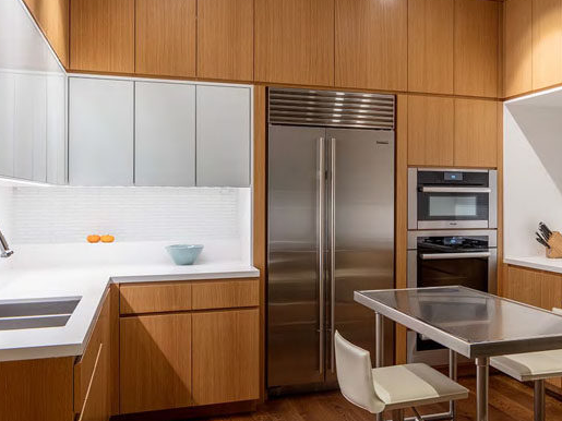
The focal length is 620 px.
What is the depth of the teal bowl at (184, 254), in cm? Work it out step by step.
Edge pixels: (166, 249), (203, 249)
True size ~ 24.1 cm
Size in the image = 203 - 166 = 37 px
Depth = focal length * true size / size in the image = 620 * 24.1 / 37 = 403.8 cm
